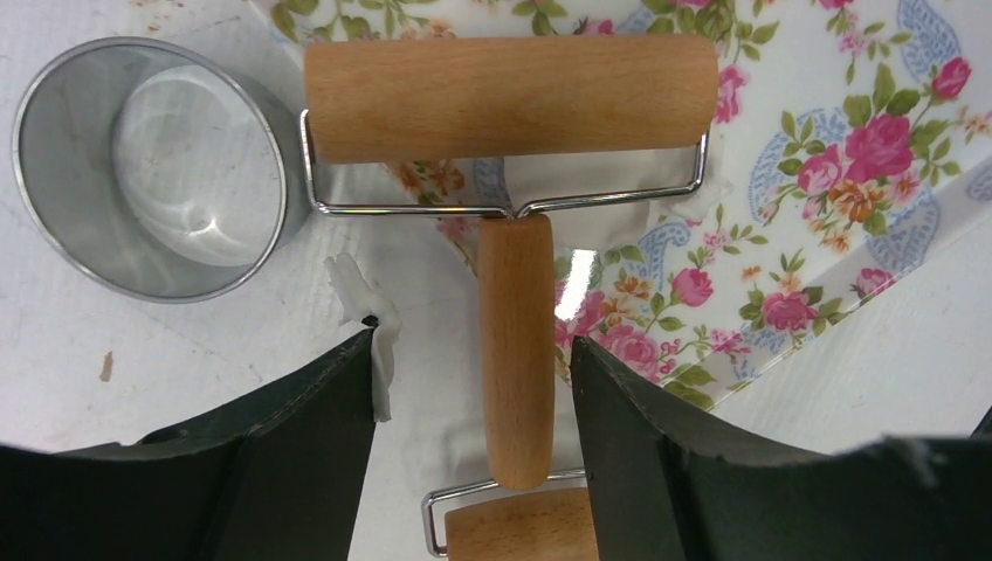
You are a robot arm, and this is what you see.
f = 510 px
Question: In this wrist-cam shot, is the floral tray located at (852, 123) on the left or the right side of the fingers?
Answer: right

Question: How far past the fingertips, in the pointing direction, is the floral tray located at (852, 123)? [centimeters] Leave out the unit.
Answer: 7.2

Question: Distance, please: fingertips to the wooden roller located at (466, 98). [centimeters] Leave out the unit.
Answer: 6.8

